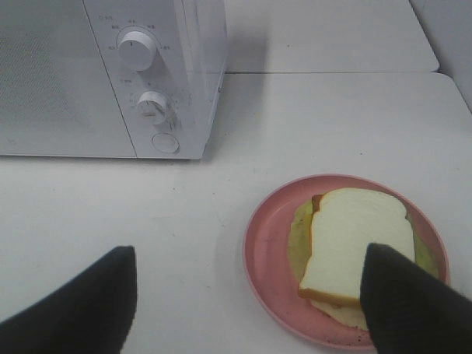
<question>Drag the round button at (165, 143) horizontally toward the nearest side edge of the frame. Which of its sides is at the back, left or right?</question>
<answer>right</answer>
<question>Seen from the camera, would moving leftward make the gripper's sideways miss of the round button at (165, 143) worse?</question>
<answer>no</answer>
